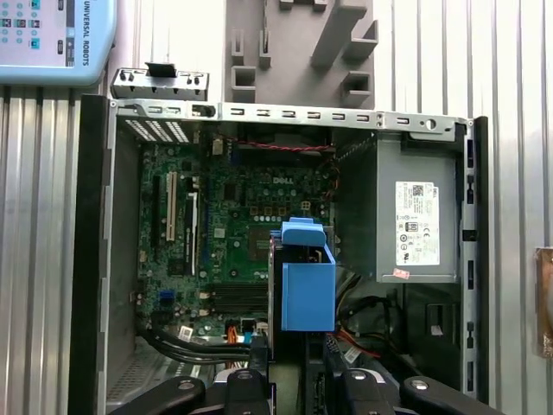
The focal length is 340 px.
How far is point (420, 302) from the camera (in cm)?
42.1
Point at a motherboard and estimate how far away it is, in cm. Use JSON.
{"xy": [217, 215], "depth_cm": 43.8}
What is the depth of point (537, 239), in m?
0.499
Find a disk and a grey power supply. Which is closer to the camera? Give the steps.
Disk: pixel (308, 293), depth ≈ 12.5 cm
Grey power supply: pixel (415, 215), depth ≈ 31.8 cm
Depths: 12.5 < 31.8
Closer: disk
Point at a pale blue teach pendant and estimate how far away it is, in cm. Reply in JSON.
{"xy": [53, 40], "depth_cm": 41.7}
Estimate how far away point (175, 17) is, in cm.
46.1
